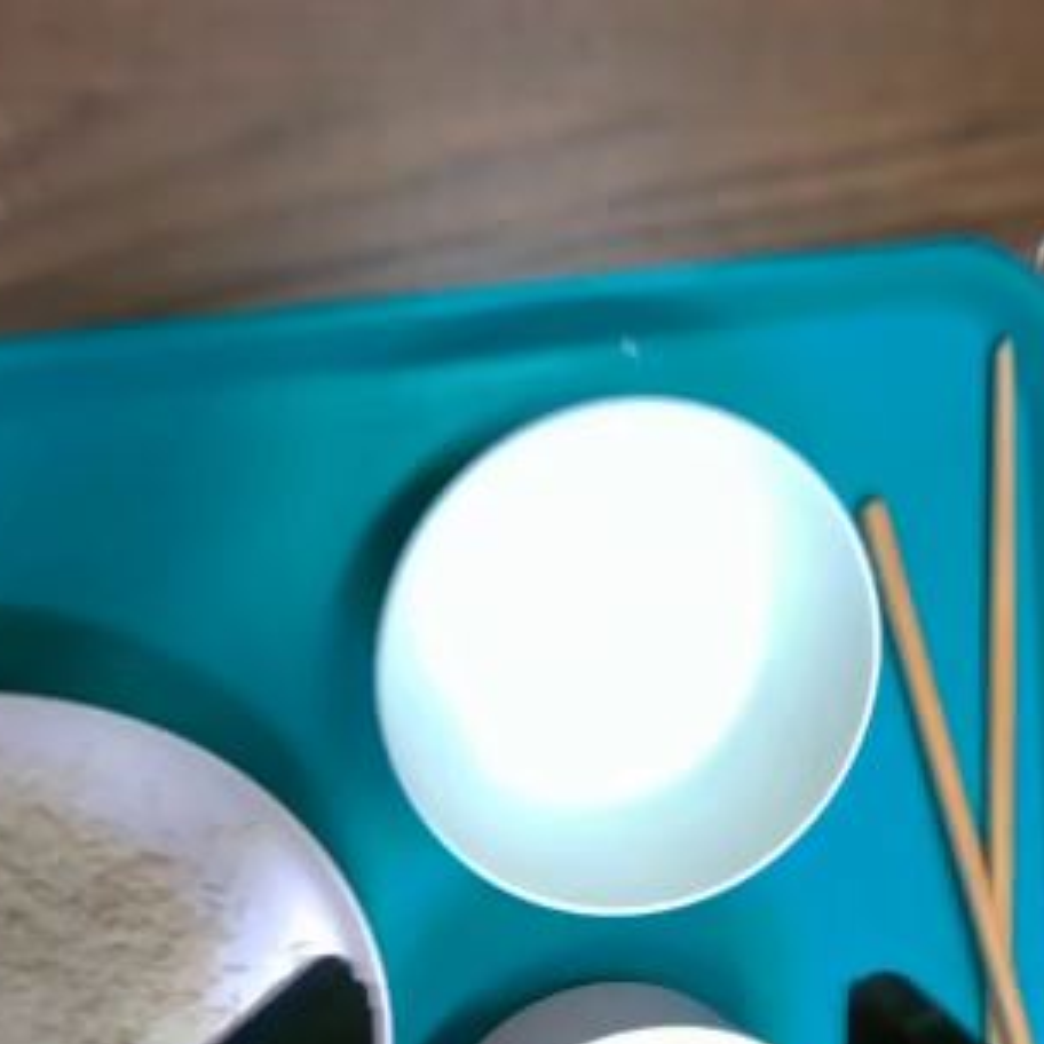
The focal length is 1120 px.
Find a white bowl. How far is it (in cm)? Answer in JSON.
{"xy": [626, 630], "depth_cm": 29.8}
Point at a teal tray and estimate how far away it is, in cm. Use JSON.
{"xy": [94, 513], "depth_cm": 26.0}
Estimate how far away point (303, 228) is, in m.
0.27
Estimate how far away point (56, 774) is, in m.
0.26
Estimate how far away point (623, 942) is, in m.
0.32
